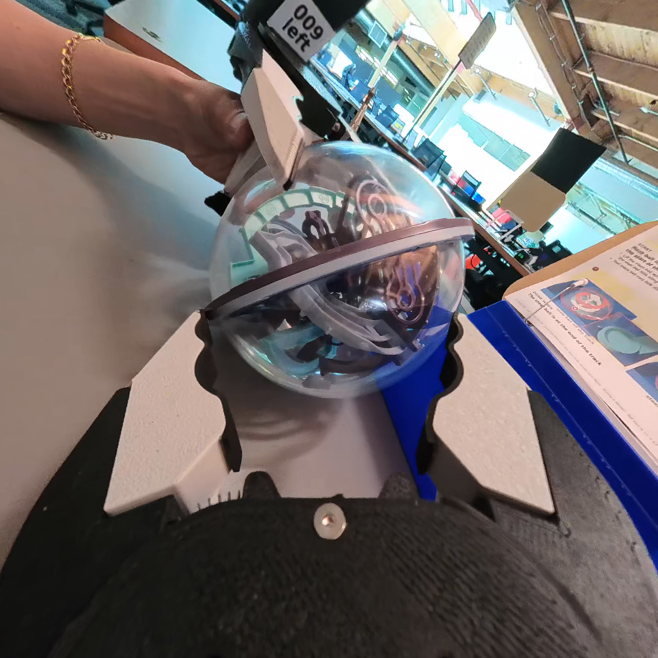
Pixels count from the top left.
Query: I'd like to know the distance between the grey table @ (89,249) and the maze ball @ (338,284). No need to be exact.
Result: approx 7 in
Query: Is it point (355,334) or the grey table @ (89,249) that's closer to the camera?
Result: It looks like point (355,334) is nearer.
Query: Is the maze ball @ (338,284) in excess of 8 in from the lens? Write 1 for yes and 0 for no.
Result: 0
Query: Compute the depth of point (641,22) in camera coordinates. No need to be exact.
Result: Maybe 133 in.
Query: I'd like to know how much farther point (47,352) is than point (149,427) from where the camera is. No need to be exact.
Result: 3 in.
Query: Of point (413,270) and point (473,582), is the latter farther from the camera? Write 1 for yes and 0 for no.
Result: 0
Query: distance from point (413,270) to point (641,22)? No need to be exact.
Result: It comes to 245 in.
